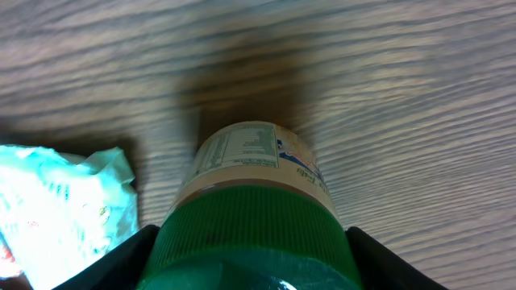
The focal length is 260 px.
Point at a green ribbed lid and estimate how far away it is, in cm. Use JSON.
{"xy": [251, 236], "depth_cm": 6.4}
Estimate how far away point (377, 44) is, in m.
0.121
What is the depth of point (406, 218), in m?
0.163
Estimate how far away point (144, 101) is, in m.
0.129
